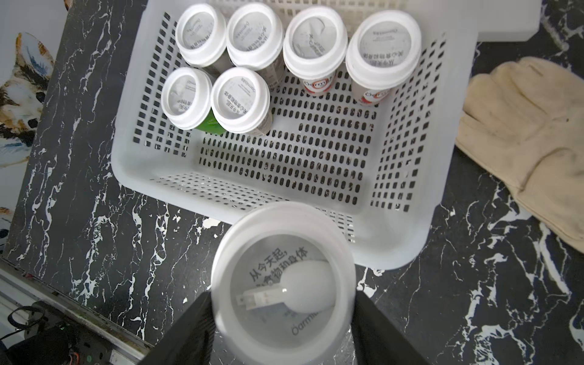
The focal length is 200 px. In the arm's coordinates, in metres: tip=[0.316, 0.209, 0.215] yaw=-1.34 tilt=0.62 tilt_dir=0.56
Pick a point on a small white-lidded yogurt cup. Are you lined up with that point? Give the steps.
Small white-lidded yogurt cup: at (283, 278)
Going straight down, the gripper lands at: (284, 301)
Gap right in the image: about 0.002 m
Gap up in the image: about 0.013 m
Image right, in the arm's axes = (cos(yaw), sin(yaw)) = (cos(-1.34), sin(-1.34)) = (0.229, -0.973)
Image up, in the arm's axes = (-sin(yaw), cos(yaw)) = (0.973, 0.229)
Move = gap right * image right + gap up * image up = 0.002 * (0.229, -0.973) + 0.013 * (0.973, 0.229) = (0.013, 0.001) m
Goal = tip + move = (0.316, 0.209) + (0.013, 0.001) = (0.329, 0.210) m
Distance to move = sqrt(0.013^2 + 0.001^2) = 0.013 m
Lined up (within 0.02 m)? 0.013 < 0.02, so yes
